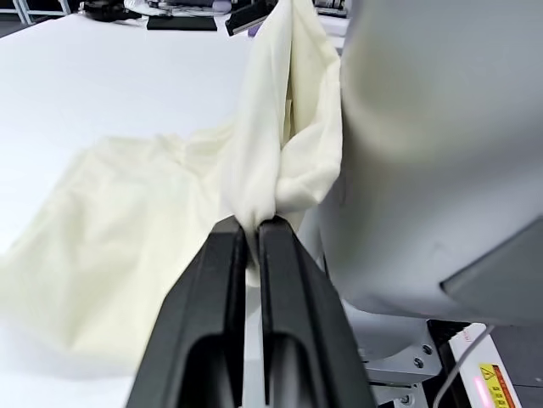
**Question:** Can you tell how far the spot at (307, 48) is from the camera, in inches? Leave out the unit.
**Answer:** 4.2

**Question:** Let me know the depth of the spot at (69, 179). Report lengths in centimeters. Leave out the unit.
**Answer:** 25.1

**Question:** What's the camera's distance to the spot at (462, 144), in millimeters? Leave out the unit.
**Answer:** 73

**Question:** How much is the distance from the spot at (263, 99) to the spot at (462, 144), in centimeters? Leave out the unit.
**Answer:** 7.1

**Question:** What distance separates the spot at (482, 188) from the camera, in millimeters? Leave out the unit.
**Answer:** 75

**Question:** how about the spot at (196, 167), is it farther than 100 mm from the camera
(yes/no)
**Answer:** yes

